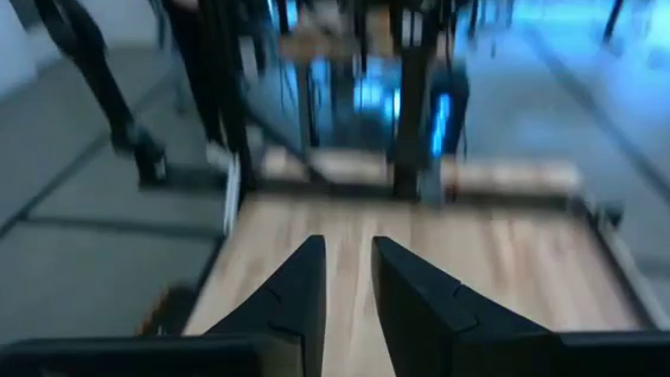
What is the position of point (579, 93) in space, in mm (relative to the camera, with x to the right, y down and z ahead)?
(2074, -812, 3329)

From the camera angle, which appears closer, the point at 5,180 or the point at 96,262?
the point at 96,262

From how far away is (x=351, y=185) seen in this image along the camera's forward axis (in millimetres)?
902

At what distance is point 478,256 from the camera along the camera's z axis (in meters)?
0.75

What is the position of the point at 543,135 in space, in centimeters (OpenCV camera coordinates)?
(150.7, -38.2, 283.3)

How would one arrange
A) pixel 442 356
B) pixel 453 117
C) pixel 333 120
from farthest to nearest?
pixel 333 120
pixel 453 117
pixel 442 356

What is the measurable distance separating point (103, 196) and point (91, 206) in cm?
10.0

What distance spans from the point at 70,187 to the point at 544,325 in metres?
2.62

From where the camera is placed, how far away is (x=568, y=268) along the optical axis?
0.72m

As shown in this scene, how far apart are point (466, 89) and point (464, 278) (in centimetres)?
175.0

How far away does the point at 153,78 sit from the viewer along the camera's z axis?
3596mm

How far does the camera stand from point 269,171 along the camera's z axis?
37.55 inches

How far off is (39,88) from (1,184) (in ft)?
5.29

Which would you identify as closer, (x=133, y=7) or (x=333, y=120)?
(x=333, y=120)

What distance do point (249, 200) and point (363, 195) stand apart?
0.26 meters

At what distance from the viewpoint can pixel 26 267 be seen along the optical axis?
5.979ft

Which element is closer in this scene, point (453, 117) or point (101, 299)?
point (101, 299)

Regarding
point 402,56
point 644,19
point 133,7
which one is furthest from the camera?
point 644,19

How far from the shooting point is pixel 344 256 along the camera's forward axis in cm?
75.5

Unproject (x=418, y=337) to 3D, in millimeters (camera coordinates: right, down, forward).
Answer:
(16, 29, 76)

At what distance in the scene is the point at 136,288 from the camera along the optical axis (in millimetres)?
1723

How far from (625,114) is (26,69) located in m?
5.12

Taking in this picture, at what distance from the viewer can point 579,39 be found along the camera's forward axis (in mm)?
4273
